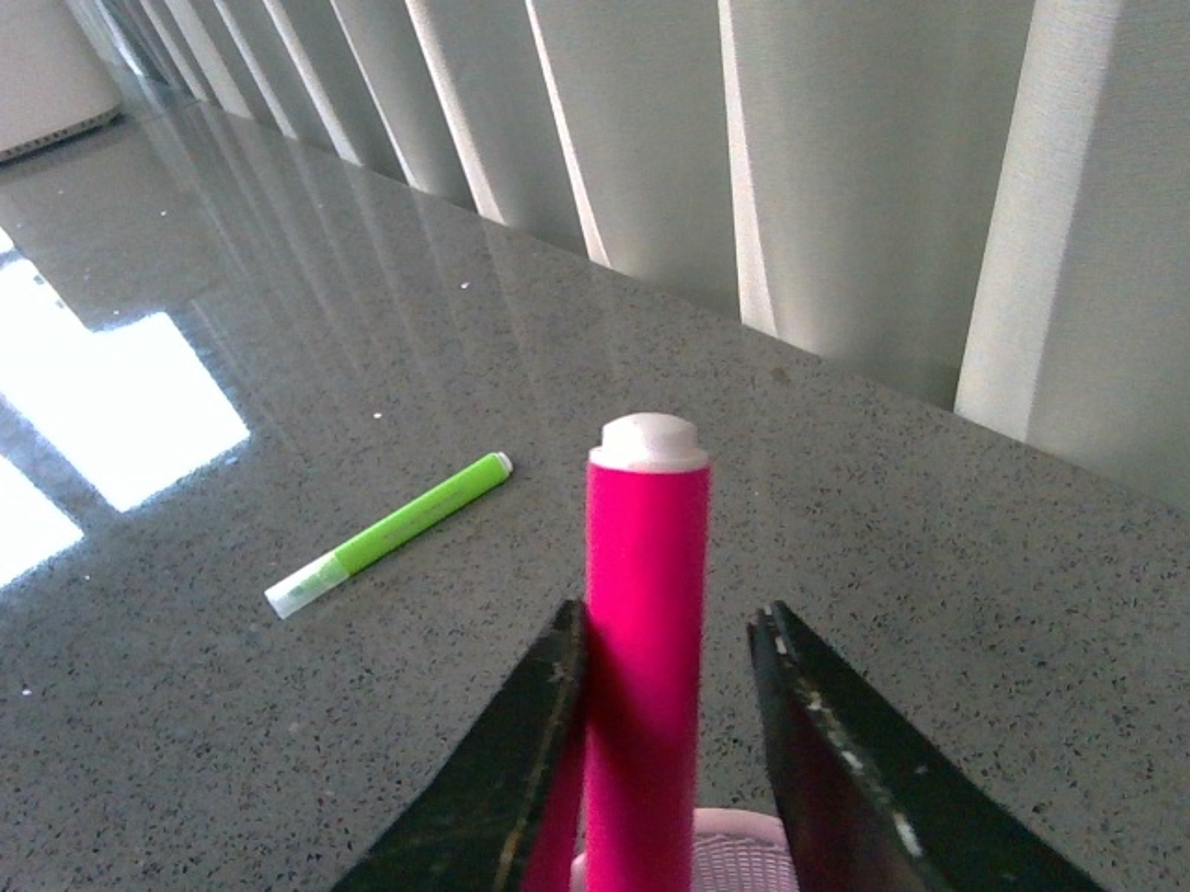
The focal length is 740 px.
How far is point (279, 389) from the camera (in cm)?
50.8
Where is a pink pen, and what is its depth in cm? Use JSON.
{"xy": [651, 469], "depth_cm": 8.4}
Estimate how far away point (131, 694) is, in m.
0.339
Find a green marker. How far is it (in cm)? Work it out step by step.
Pixel: (489, 472)
Opposite edges: (273, 605), (509, 459)
Size in pixels = √((509 - 273)² + (605 - 459)²) = 278 px
Actual size ≈ 13.6 cm
Depth = focal length · actual size / size in pixels = 740 · 13.6 / 278 = 36.2 cm
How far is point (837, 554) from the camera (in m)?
0.320
